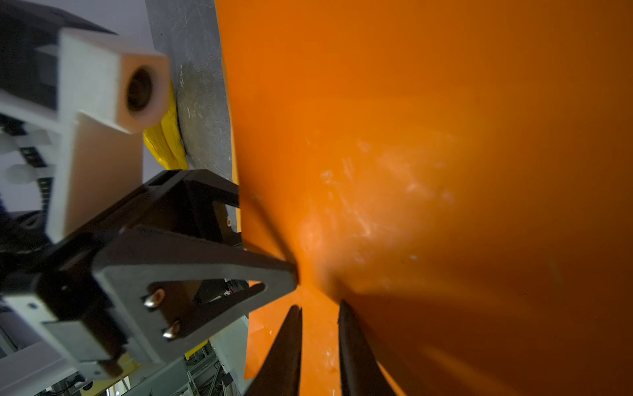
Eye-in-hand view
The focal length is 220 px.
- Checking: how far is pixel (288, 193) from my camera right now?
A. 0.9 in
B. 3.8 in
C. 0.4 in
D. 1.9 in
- B
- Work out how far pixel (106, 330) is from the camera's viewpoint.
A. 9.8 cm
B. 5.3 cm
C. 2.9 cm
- A
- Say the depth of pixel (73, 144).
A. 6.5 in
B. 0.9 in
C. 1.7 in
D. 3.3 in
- D
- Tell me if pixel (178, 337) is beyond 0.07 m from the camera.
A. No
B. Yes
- B
